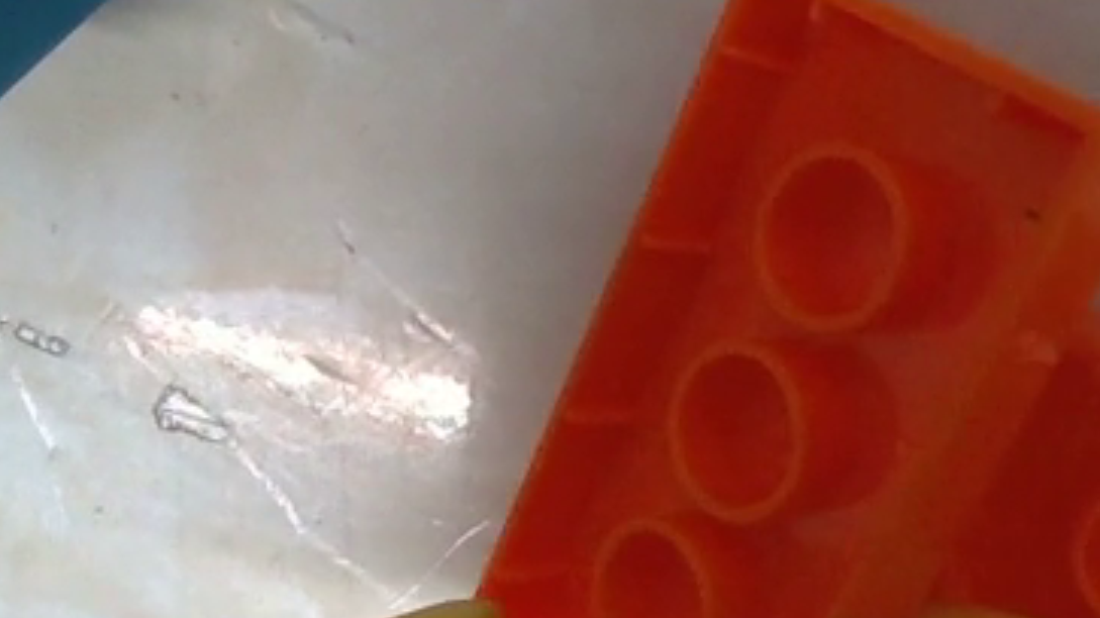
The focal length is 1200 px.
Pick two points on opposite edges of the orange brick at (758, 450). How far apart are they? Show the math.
Real size ≈ 3.0 cm
Endpoints: (574, 360), (944, 541)
Apparent size = √((944 − 574)² + (541 − 360)²) = 412 px
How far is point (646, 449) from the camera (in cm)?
9.2
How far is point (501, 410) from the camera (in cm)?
10.7
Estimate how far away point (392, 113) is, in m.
0.101
